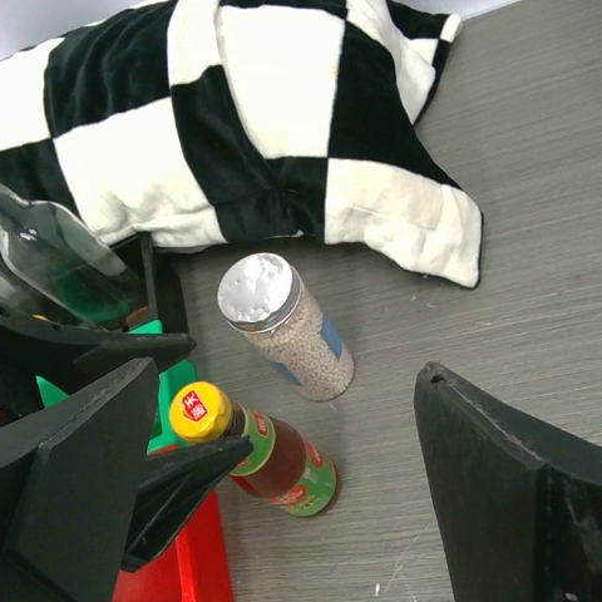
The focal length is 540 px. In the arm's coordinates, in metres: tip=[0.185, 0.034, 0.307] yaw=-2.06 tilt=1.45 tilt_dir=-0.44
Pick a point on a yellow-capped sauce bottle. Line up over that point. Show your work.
Yellow-capped sauce bottle: pixel (285, 473)
Going straight down, the gripper lands at: (441, 541)
Gap right in the image: about -0.080 m
Gap up in the image: about 0.032 m
Image right, in the arm's axes = (cos(yaw), sin(yaw)) = (cos(-2.06), sin(-2.06)) = (-0.470, -0.883)
Image up, in the arm's axes = (-sin(yaw), cos(yaw)) = (0.883, -0.470)
Move = gap right * image right + gap up * image up = -0.080 * (-0.470, -0.883) + 0.032 * (0.883, -0.470) = (0.066, 0.056) m
Target = tip + move = (0.185, 0.034) + (0.066, 0.056) = (0.251, 0.090) m
Distance to move = sqrt(0.066^2 + 0.056^2) = 0.087 m
Lined up before moving (within 0.02 m)? 0.087 >= 0.02, so no
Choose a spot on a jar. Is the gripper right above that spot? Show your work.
Jar: pixel (270, 307)
Going straight down, the gripper lands at: (441, 541)
Gap right in the image: about -0.071 m
Gap up in the image: about 0.125 m
Image right, in the arm's axes = (cos(yaw), sin(yaw)) = (cos(-2.06), sin(-2.06)) = (-0.470, -0.883)
Image up, in the arm's axes = (-sin(yaw), cos(yaw)) = (0.883, -0.470)
Move = gap right * image right + gap up * image up = -0.071 * (-0.470, -0.883) + 0.125 * (0.883, -0.470) = (0.144, 0.004) m
Target = tip + move = (0.185, 0.034) + (0.144, 0.004) = (0.329, 0.038) m
Distance to move = sqrt(0.144^2 + 0.004^2) = 0.144 m
Lined up (within 0.02 m)? 0.144 >= 0.02, so no
